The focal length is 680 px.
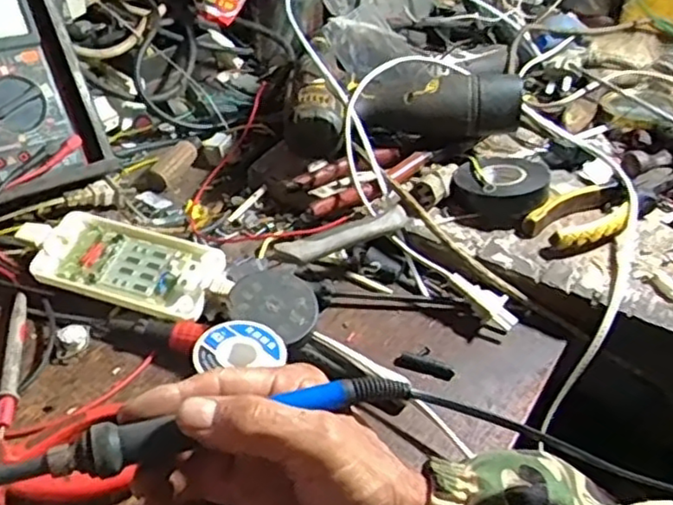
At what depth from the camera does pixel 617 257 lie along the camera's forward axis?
1.706 ft

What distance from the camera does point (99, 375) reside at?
0.424m

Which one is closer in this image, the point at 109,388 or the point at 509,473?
the point at 509,473

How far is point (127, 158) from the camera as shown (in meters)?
0.614

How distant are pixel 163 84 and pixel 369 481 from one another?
52.8 centimetres

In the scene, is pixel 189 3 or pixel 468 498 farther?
pixel 189 3

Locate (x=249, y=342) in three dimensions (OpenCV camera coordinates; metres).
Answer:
(-0.051, 0.053, 0.395)

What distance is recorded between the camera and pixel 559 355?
18.92 inches

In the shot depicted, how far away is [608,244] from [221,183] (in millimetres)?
328

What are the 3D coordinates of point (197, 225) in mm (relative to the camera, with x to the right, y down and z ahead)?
(-113, -22, 547)

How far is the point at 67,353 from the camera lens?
0.434 metres

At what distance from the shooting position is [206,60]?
745 mm

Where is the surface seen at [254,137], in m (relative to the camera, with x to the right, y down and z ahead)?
(-0.079, -0.110, 0.649)

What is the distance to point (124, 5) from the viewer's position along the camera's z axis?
69.9cm

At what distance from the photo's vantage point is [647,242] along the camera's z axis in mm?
540

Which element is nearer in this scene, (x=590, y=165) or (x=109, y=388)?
(x=109, y=388)

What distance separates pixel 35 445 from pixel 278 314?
0.517ft

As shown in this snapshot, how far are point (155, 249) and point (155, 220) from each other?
0.226 ft

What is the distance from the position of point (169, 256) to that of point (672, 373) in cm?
35.7

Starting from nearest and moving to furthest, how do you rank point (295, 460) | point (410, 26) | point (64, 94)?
point (295, 460) → point (64, 94) → point (410, 26)

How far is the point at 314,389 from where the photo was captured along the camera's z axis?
31.6cm

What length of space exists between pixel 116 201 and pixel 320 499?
347 millimetres

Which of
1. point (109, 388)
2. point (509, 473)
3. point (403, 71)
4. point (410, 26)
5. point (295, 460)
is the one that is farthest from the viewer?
point (410, 26)
